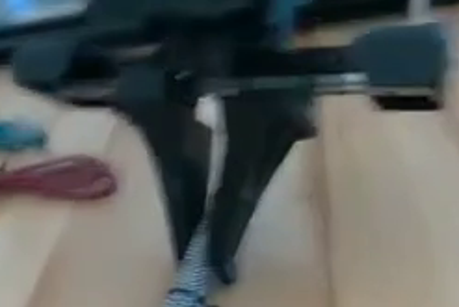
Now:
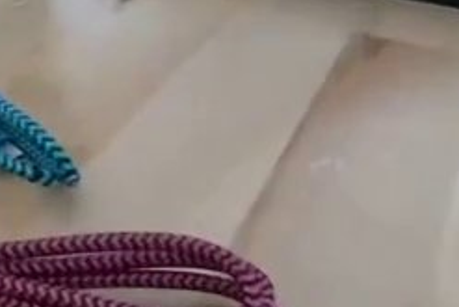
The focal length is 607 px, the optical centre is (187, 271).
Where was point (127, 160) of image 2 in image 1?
[70, 141]
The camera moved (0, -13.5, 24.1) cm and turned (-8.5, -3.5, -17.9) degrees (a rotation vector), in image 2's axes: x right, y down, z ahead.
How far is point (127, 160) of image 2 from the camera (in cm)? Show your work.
In image 1: (70, 141)
Lens distortion: small
Without the rotation = (70, 141) rotated by (8.5, 3.5, 17.9) degrees = (164, 20)
Parallax in y = 20 − 160 = -140 px
Pixels from centre = 20 − 271 = -251 px
Depth = (focal length × move down − pixels from centre × move ahead) ÷ parallax = (607 × (-13.5) − (-251) × 24.1) ÷ (-140) = (-8194.5 − (-6049.1)) ÷ (-140) = -2145.4 ÷ (-140) = 15.3 cm
